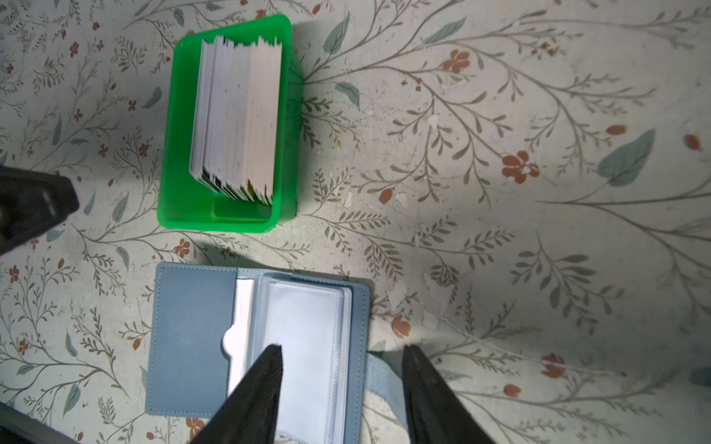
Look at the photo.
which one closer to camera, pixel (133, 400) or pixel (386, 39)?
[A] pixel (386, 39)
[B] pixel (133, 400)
[A] pixel (386, 39)
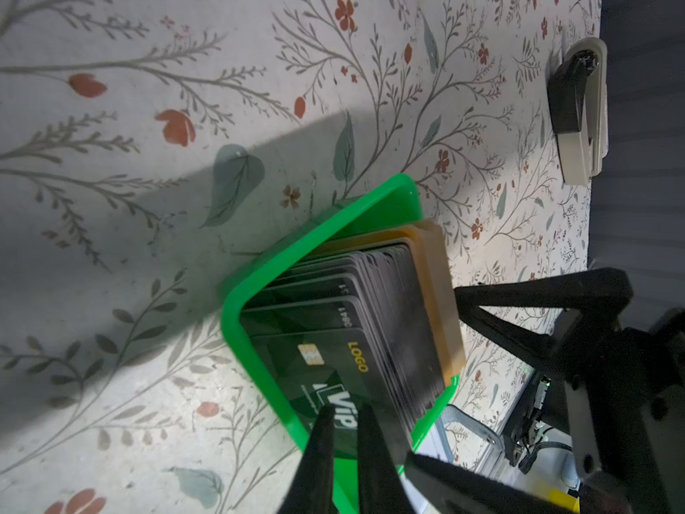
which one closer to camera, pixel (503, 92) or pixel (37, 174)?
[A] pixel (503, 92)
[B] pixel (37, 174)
[B] pixel (37, 174)
